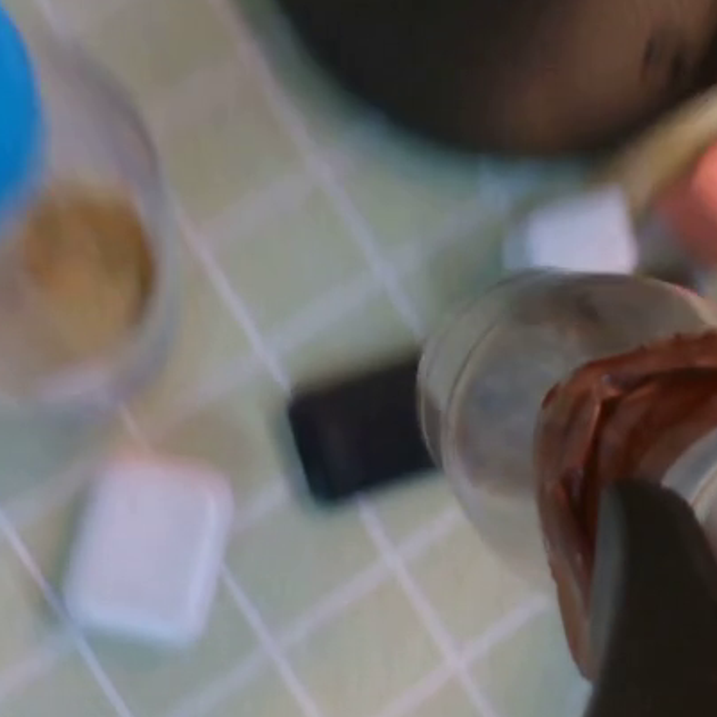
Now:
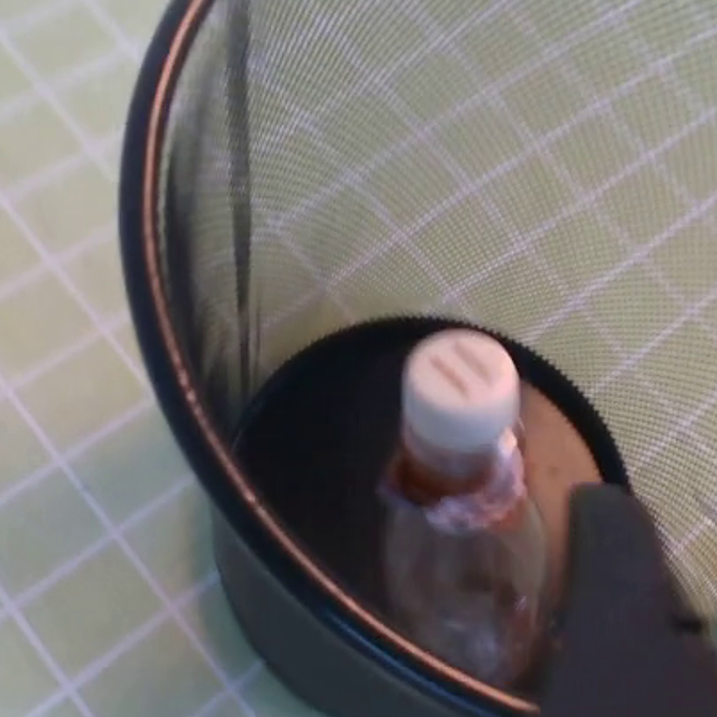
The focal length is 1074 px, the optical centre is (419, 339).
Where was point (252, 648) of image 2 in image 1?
[284, 34]
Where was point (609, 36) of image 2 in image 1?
out of view
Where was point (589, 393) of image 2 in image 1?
out of view
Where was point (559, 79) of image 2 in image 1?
out of view
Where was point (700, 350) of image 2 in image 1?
out of view
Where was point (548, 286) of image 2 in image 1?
out of view
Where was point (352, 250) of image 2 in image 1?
out of view
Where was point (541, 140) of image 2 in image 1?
out of view
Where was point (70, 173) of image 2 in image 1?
out of view
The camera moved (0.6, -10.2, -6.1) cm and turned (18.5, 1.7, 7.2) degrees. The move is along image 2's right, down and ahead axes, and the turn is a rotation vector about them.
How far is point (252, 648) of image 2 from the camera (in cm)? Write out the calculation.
Match in image 1: (284, 34)
Lens distortion: small
Corrected for the turn = (284, 34) rotated by (-18.5, -1.7, -7.2) degrees = (242, 408)
Parallax in y = 408 - 648 = -240 px
Pixels from centre = 408 - 339 = 69 px
Depth = (focal length × move down - pixels from centre × move ahead) / parallax = (1074 × (-10.2) - 69 × (-6.1)) / (-240) = (-10954.8 - (-420.9)) / (-240) = -10533.9 / (-240) = 43.9 cm
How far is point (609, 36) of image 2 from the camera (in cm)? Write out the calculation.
Match in image 1: out of view, so can't triangulate
Depth ≈ 61.5 cm
